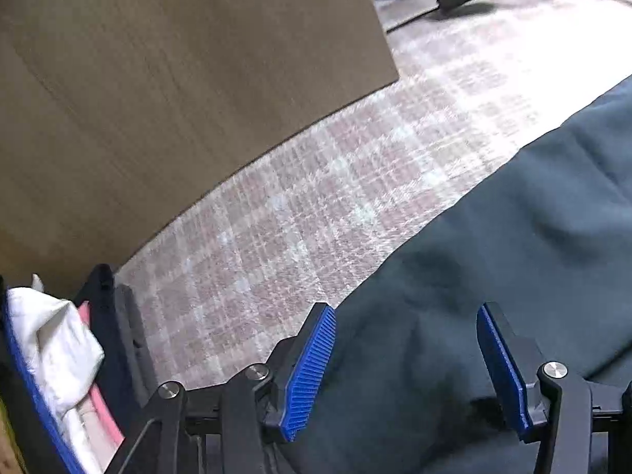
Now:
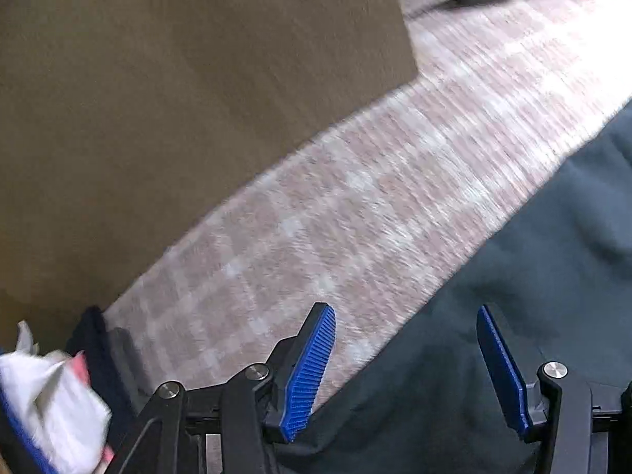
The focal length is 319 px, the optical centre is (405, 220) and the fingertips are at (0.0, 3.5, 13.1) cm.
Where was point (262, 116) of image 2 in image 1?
[258, 109]
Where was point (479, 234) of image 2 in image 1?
[434, 213]
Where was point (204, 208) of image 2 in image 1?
[208, 184]
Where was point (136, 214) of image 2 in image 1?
[149, 183]
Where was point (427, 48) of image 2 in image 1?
[409, 53]
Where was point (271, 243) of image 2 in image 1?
[259, 215]
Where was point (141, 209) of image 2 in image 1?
[153, 180]
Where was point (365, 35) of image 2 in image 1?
[347, 40]
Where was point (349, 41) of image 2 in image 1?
[333, 46]
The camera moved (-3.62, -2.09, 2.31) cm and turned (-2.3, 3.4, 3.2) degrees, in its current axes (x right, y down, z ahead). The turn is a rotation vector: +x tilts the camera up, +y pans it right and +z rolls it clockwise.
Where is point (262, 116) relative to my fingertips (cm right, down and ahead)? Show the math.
Match in image 1: (258, 109)
Lens distortion: too large to triangulate
Depth ≈ 17.4 cm
Right of the camera ≈ -8.8 cm
Down from the camera ≈ -6.4 cm
From the fingertips = (right, down, depth) − fingertips = (-8.8, -6.4, 17.4) − (0.0, 3.5, 13.1) = (-8.8, -9.9, 4.3) cm
Is that point where the fingertips would close? no
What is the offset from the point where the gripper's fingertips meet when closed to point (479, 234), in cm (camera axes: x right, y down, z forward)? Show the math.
Match in image 1: (434, 213)
Lens distortion: small
Without the rotation = (434, 213) rotated by (2.3, -3.4, -3.2) degrees = (414, 199)
Shift in x = 414 − 479 = -65 px
Pixels from centre = 414 − 405 = 9 px
Depth = (focal length × move right − pixels from centre × move ahead) ÷ shift = (319 × (-3.62) − 9 × 2.31) ÷ (-65) = (-1154.78 − 20.79) ÷ (-65) = -1175.57 ÷ (-65) = 18.1 cm
Right of the camera = (x − centre x) × depth ÷ focal length = (479 − 405) × 18.1 ÷ 319 = 4.2 cm
Down from the camera = (y − centre y) × depth ÷ focal length = (234 − 220) × 18.1 ÷ 319 = 0.8 cm
From the fingertips = (right, down, depth) − fingertips = (4.2, 0.8, 18.1) − (0.0, 3.5, 13.1) = (4.2, -2.7, 5.0) cm
Is that point where the fingertips would close? no
